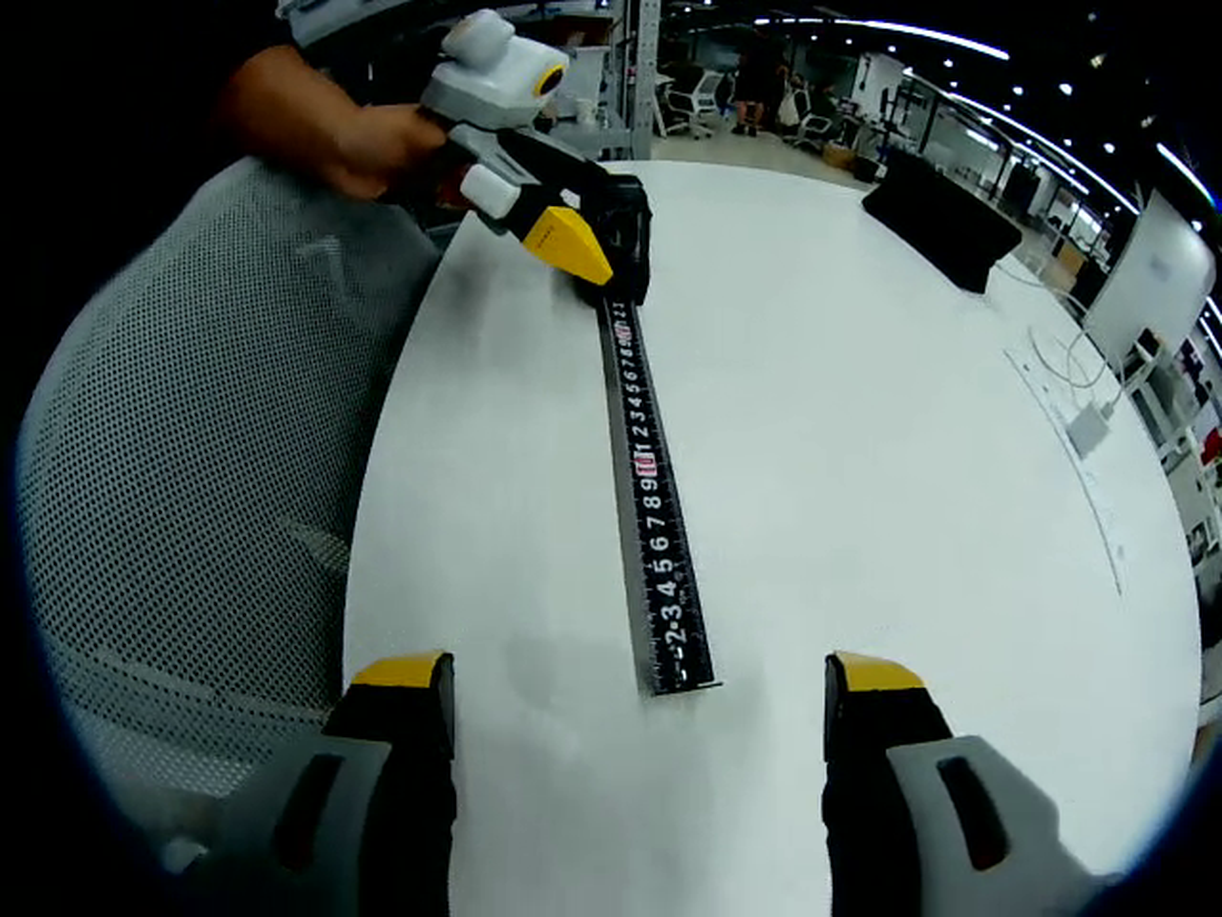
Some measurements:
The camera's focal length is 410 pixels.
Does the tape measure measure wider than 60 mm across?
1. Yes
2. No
2. No
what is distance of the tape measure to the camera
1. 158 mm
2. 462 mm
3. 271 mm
1. 158 mm
